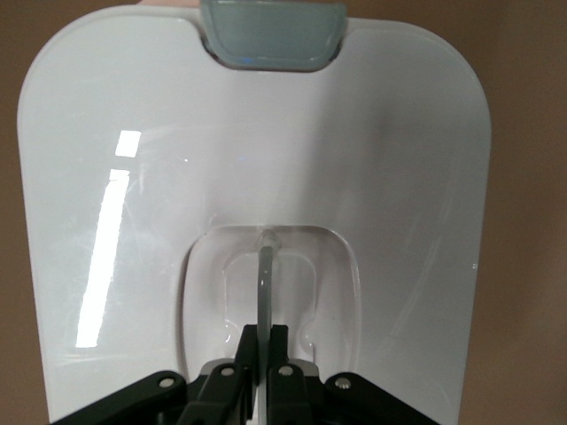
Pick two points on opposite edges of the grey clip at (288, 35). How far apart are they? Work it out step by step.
True span ~ 6.3 cm
Opposite edges: (203, 32), (342, 38)
Span in pixels = sqrt((342 - 203)**2 + (38 - 32)**2) = 139 px
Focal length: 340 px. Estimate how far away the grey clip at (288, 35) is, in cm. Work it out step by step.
Depth = focal length * true span / span in pixels = 340 * 6.3 / 139 = 15.4 cm
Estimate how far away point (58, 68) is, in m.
0.149
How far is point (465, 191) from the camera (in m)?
0.182
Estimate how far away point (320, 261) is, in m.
0.188
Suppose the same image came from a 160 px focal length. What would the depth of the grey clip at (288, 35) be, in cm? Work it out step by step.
Depth = focal length * true span / span in pixels = 160 * 6.3 / 139 = 7.3 cm
